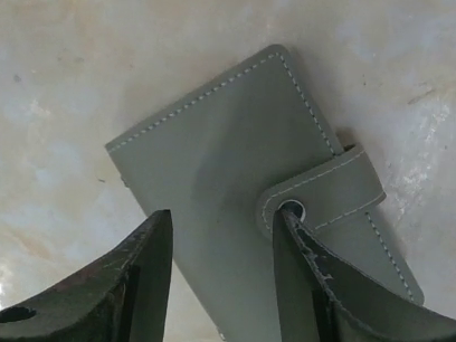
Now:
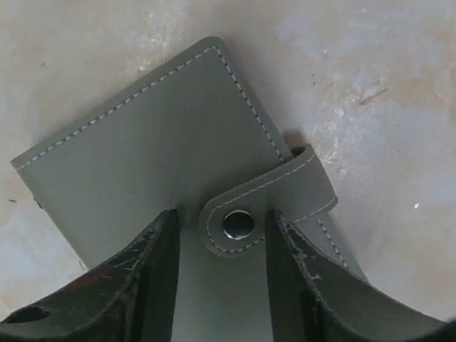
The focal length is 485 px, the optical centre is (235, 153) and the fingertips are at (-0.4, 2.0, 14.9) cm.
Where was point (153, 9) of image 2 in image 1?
[223, 19]
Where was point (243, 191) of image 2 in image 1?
[295, 182]
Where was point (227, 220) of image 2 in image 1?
[281, 208]
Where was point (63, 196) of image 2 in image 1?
[144, 177]
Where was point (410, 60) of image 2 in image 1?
out of view
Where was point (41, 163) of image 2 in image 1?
[128, 148]
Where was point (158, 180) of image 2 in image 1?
[222, 169]
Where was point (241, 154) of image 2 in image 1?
[297, 148]
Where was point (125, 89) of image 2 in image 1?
[199, 88]
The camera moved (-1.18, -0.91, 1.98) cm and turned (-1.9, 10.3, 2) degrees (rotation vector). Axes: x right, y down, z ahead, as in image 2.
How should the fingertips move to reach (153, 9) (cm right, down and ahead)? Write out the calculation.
Match in image 1: (223, 19)
Lens distortion: small
Without the rotation = (223, 19) rotated by (1.9, -10.3, -2) degrees = (129, 0)
Parallax in x = 129 − 153 = -24 px
Pixels from centre = 129 − 235 = -106 px
Depth = (focal length × move right − pixels from centre × move ahead) / parallax = (485 × (-1.18) − (-106) × 1.98) / (-24) = (-572.3 − (-209.88)) / (-24) = -362.42 / (-24) = 15.1 cm
Right of the camera = (x − centre x) × depth / focal length = (153 − 235) × 15.1 / 485 = -2.6 cm
Down from the camera = (y − centre y) × depth / focal length = (9 − 153) × 15.1 / 485 = -4.5 cm
From the fingertips = (right, down, depth) − fingertips = (-2.6, -4.5, 15.1) − (-0.4, 2.0, 14.9) = (-2.2, -6.5, 0.2) cm
Would closing now pinch that exact spot? no
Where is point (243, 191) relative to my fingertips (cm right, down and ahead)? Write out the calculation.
Match in image 1: (295, 182)
Lens distortion: small
Without the rotation = (295, 182) rotated by (1.9, -10.3, -2) degrees = (208, 165)
Parallax in x = 208 − 243 = -35 px
Pixels from centre = 208 − 235 = -27 px
Depth = (focal length × move right − pixels from centre × move ahead) / parallax = (485 × (-1.18) − (-27) × 1.98) / (-35) = (-572.3 − (-53.46)) / (-35) = -518.84 / (-35) = 14.8 cm
Right of the camera = (x − centre x) × depth / focal length = (243 − 235) × 14.8 / 485 = 0.2 cm
Down from the camera = (y − centre y) × depth / focal length = (191 − 153) × 14.8 / 485 = 1.2 cm
From the fingertips = (right, down, depth) − fingertips = (0.2, 1.2, 14.8) − (-0.4, 2.0, 14.9) = (0.6, -0.8, -0.1) cm
Would closing now pinch that exact spot? maybe
